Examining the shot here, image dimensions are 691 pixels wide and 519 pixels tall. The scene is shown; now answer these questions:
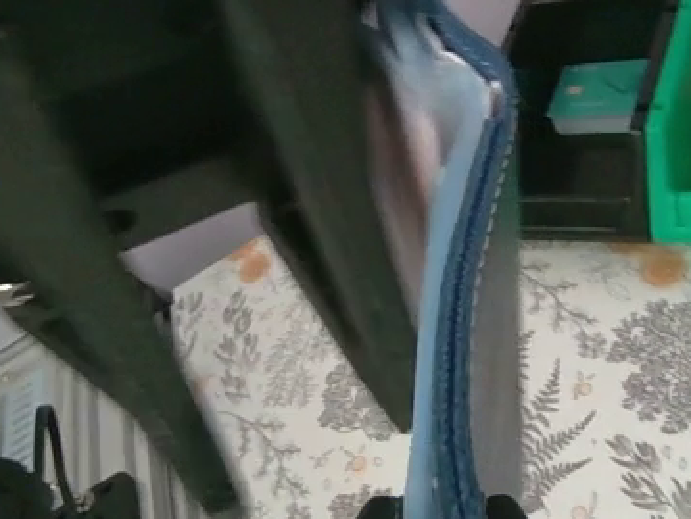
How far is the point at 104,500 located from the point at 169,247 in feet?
0.759

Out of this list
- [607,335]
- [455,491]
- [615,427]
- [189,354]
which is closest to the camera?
[455,491]

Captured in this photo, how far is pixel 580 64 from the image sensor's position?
23.21 inches

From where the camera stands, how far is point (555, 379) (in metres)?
0.469

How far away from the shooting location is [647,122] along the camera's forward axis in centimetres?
44.5

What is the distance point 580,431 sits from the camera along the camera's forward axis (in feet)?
1.450

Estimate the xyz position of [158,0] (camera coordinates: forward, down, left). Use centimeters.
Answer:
(13.6, -4.2, 3.0)

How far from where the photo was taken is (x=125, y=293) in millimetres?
119

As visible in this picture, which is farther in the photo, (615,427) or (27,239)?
(615,427)

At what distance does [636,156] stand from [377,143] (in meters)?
0.357

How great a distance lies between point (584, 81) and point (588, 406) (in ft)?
0.822

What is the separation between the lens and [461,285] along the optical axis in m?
0.088

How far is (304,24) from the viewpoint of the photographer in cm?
13.1

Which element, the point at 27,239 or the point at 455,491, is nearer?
the point at 455,491

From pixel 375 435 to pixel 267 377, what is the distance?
0.110 m

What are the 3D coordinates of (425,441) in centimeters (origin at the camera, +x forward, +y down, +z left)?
(8.2, 1.8, -0.8)

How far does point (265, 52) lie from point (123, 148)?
0.040 m

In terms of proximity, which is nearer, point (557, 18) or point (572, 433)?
point (572, 433)

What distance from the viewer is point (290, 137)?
127mm

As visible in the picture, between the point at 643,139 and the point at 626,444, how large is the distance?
168mm

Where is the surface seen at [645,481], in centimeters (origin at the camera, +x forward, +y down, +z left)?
(40.6, 11.3, -15.3)

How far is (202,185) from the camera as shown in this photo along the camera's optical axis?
0.165m

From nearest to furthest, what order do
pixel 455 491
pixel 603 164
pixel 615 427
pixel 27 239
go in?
pixel 455 491
pixel 27 239
pixel 615 427
pixel 603 164
